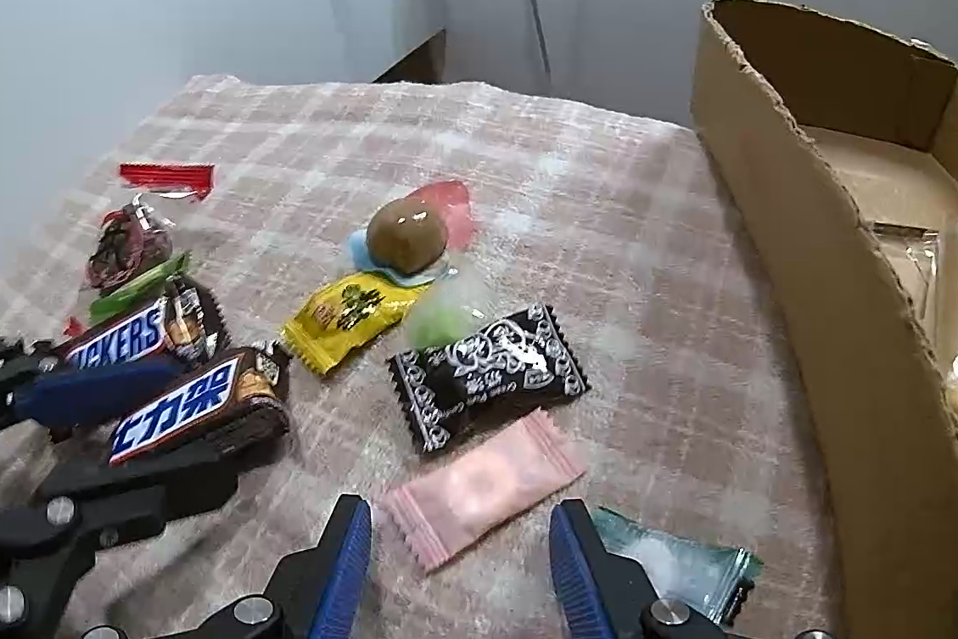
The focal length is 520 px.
[request] Is the cardboard box at (x=831, y=128) farther from or closer to the camera than the thin pink packet at (x=449, y=507)? State which.
1: closer
2: farther
[reply] 2
[request] Tell me: right or left, which way does the cardboard box at (x=831, y=128) have to move to be centred across the width of the photo?
1: left
2: right
[reply] 1
[request] Is the black packet at (x=515, y=366) too wide for the jaws at an opening of 0.52 inches?
1: Yes
2: No
[reply] 1
[request] The yellow packet at (x=345, y=316): which way does the cardboard box at (x=831, y=128) have to move to get there, right or left?
1: right
2: left
[reply] 2
